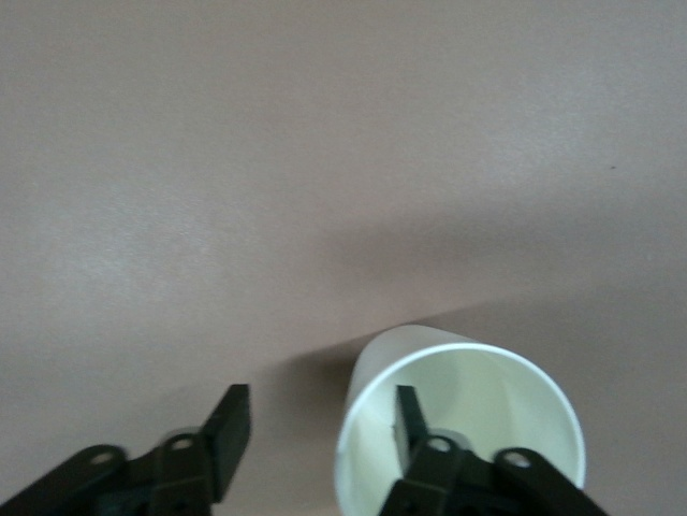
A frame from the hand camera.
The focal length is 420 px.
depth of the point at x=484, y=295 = 20.8 cm.
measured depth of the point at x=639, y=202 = 20.9 cm.
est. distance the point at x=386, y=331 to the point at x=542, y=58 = 15.5 cm.
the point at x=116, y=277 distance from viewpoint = 20.2 cm.
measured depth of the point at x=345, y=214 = 20.4 cm.
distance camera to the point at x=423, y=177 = 20.4 cm.
